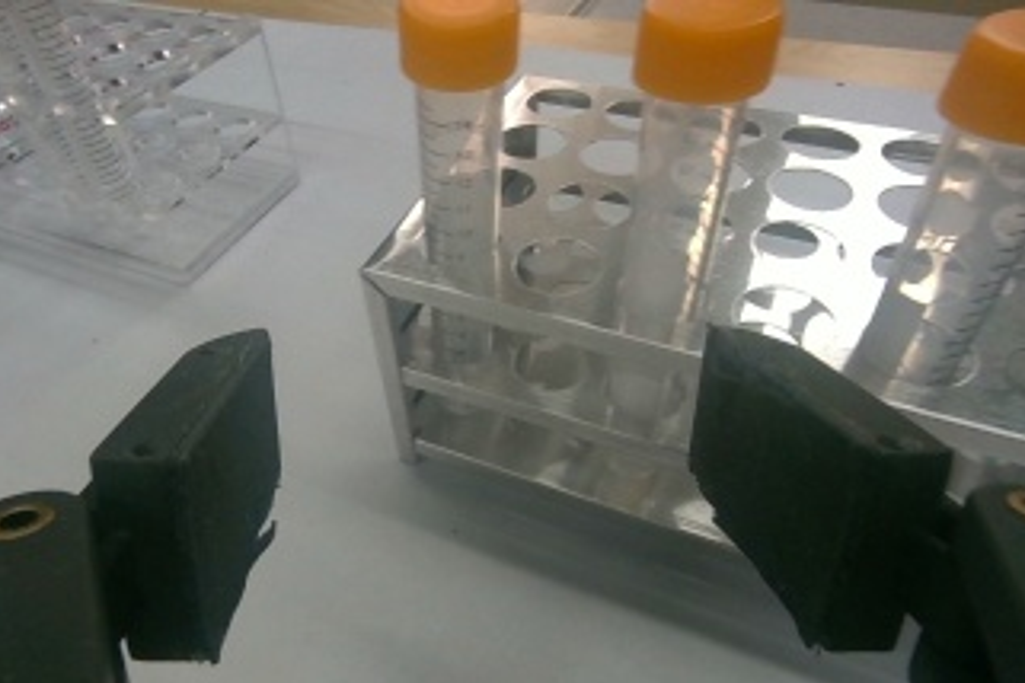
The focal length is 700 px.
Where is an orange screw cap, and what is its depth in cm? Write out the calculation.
Pixel: (464, 68)
Edge pixels: (400, 46), (515, 46)
Apparent size = 515 − 400 = 115 px
True size ≈ 1.9 cm
Distance from the camera = focal length × true size ÷ apparent size = 700 × 1.9 ÷ 115 = 11.6 cm
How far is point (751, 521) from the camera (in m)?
0.09
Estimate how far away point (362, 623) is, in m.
0.17
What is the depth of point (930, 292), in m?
0.11
